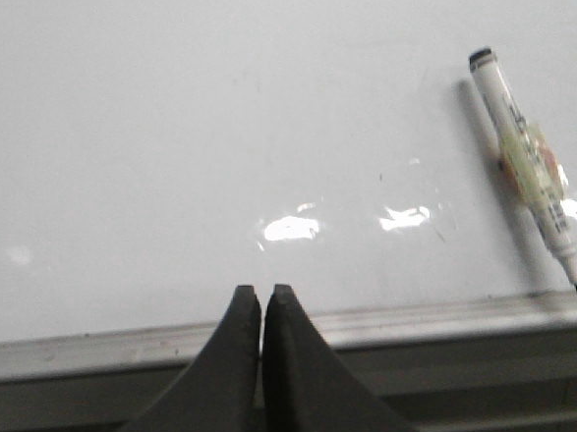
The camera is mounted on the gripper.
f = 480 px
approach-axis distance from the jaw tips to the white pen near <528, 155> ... 0.150 meters
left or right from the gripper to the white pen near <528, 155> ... right
